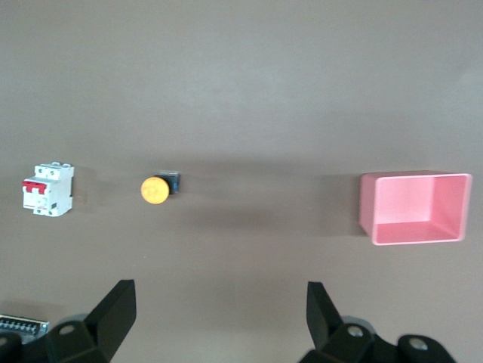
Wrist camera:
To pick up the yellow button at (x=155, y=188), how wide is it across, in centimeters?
~3.9 centimetres
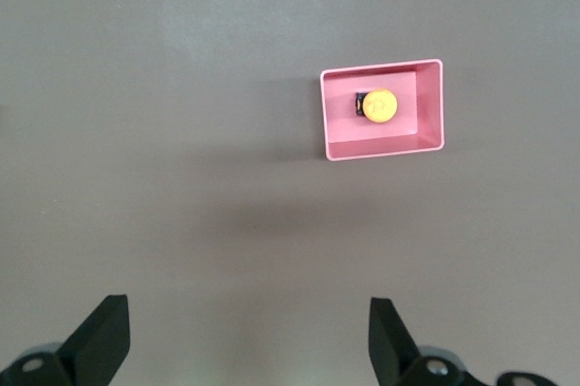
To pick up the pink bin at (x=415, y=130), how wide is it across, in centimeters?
~15.0 centimetres
